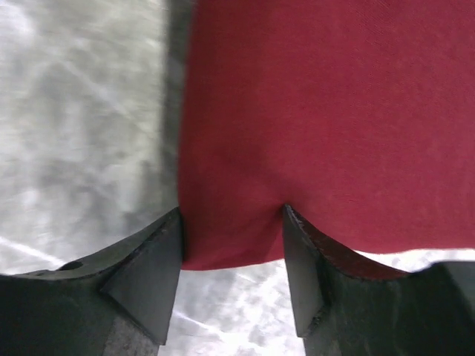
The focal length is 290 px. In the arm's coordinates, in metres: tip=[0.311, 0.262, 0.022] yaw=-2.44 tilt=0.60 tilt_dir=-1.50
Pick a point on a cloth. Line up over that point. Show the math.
Cloth: at (330, 107)
Where the gripper would land: (232, 212)
Gap right in the picture ≈ 0.053 m
Gap up in the picture ≈ 0.049 m
Picture right, in the arm's axes = (cos(yaw), sin(yaw)) = (cos(-2.44), sin(-2.44)) = (-0.764, -0.645)
Picture up, in the arm's axes = (-sin(yaw), cos(yaw)) = (0.645, -0.764)
Move = gap right × picture right + gap up × picture up = 0.053 × (-0.764, -0.645) + 0.049 × (0.645, -0.764) = (-0.009, -0.072) m
New position = tip + move = (0.311, 0.262) + (-0.009, -0.072) = (0.302, 0.190) m
Distance to move = √((-0.009)² + (-0.072)²) = 0.073 m
Already lined up (within 0.02 m)? 0.073 ≥ 0.02, so no
